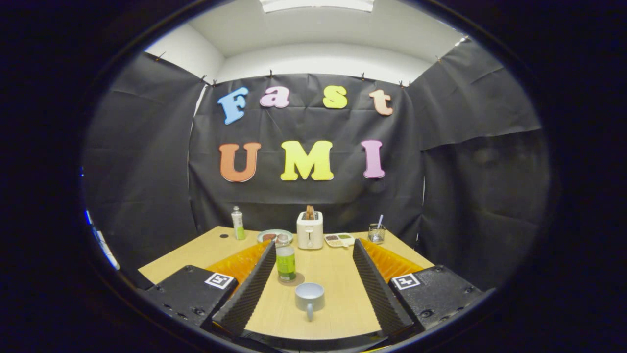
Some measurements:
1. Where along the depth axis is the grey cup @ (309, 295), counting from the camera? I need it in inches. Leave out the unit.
10.5
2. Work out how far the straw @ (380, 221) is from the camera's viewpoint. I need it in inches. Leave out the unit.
30.9
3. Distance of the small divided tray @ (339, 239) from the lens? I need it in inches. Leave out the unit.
30.1
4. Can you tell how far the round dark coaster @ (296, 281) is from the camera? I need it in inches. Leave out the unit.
16.6
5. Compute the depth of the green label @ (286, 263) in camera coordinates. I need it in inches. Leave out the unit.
16.2
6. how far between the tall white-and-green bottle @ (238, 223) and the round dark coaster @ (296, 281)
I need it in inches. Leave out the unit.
19.0
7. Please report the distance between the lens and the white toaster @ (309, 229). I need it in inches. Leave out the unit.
26.8
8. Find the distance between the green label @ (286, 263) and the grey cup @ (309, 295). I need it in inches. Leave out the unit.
6.5
